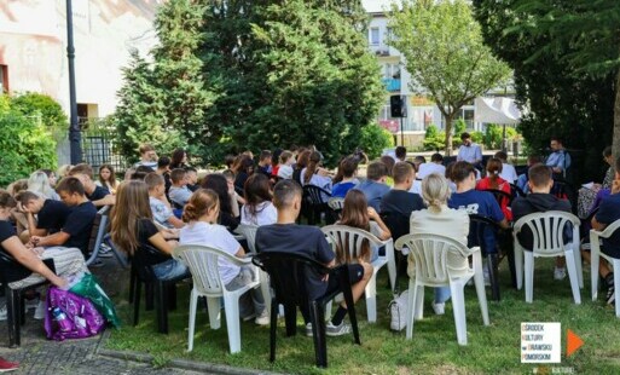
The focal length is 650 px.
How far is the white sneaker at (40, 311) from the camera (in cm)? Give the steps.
Opposite edges: (42, 300), (38, 320)
Actual size across the line of sight: about 19.7 cm
Size in pixels = sqrt((42 - 38)^2 + (320 - 300)^2) = 20 px
Depth = focal length * actual size / size in pixels = 650 * 19.7 / 20 = 640.2 cm
